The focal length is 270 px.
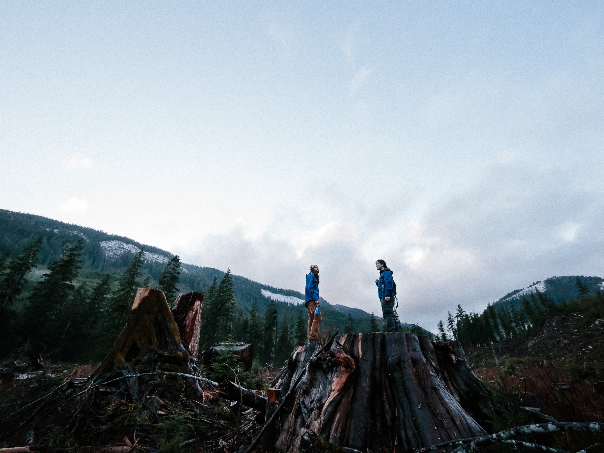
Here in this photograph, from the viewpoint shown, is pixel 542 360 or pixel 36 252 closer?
pixel 542 360

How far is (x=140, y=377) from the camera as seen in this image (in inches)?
232

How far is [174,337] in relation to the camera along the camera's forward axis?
7.20 m

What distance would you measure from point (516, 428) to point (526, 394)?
10.5 ft

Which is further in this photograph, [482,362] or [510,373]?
[482,362]

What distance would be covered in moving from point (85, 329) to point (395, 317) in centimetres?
4717

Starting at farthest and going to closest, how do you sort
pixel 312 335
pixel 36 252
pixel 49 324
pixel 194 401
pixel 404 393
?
pixel 36 252 → pixel 49 324 → pixel 312 335 → pixel 194 401 → pixel 404 393

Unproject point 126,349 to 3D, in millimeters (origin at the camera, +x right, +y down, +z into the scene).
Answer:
(-4151, 2938, 6383)

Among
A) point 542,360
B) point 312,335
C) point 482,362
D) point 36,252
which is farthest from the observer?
point 36,252

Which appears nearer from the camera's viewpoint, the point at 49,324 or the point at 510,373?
the point at 510,373

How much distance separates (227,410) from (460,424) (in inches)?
174

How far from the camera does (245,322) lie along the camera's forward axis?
5360 cm

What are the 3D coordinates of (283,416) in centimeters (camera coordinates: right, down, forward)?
(-29, 301, 424)

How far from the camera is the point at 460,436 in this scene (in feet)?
10.2

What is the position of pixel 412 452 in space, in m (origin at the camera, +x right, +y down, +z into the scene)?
(1.27, 2.62, 3.10)

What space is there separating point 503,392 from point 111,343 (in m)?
42.7

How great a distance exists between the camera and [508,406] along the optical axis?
11.7 feet

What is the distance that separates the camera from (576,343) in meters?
37.9

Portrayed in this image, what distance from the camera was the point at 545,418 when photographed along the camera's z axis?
3.20 m

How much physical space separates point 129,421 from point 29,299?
40.6 meters

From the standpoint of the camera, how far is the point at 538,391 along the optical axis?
452 cm

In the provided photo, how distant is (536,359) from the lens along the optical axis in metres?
23.1

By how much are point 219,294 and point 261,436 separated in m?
41.6
